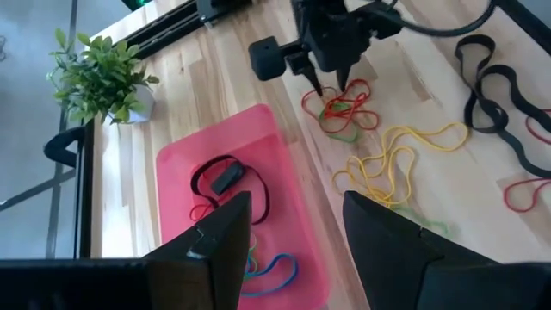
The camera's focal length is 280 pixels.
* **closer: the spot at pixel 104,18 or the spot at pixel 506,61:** The spot at pixel 506,61.
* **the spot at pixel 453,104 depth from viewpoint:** 360 mm.
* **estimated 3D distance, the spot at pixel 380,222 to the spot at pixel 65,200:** 2406 mm.
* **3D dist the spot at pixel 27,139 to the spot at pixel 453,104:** 3126 mm.
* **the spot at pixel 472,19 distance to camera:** 393 mm.
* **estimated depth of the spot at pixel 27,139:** 2377 mm.
